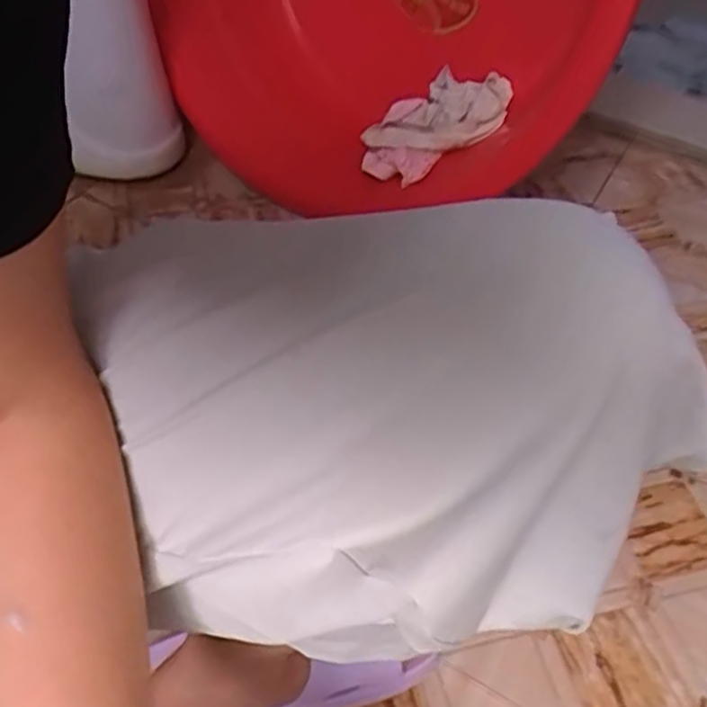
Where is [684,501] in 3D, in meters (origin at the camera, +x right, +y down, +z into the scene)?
(0.323, 0.144, 0.695)

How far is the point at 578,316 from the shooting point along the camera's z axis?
0.239m

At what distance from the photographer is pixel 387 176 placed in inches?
36.82

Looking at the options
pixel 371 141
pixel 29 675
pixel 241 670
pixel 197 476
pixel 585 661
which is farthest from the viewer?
pixel 371 141

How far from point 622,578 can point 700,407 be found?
42.8 centimetres

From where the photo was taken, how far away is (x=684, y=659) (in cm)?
59.1

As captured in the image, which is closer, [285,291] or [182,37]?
[285,291]

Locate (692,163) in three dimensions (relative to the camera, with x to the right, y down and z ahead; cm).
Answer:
(50.2, -28.2, 105.8)

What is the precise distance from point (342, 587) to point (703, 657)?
0.466m

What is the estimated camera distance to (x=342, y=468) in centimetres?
26.9

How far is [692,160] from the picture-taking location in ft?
3.477

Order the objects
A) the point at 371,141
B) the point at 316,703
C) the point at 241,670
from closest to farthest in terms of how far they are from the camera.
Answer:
1. the point at 241,670
2. the point at 316,703
3. the point at 371,141

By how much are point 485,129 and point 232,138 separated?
358 millimetres

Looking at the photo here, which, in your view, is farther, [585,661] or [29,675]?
[585,661]

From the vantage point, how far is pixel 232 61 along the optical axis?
1019 mm

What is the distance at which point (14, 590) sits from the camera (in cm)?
26.9

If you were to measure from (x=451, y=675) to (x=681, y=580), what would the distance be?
0.232 meters

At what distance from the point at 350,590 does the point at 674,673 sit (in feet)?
1.477

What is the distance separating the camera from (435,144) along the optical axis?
35.90 inches

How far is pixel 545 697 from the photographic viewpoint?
0.572 metres

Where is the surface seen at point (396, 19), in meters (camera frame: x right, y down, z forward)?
(0.058, -0.455, 0.971)

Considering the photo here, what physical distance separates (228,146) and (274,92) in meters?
0.130

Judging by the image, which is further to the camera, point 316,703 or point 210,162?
point 210,162
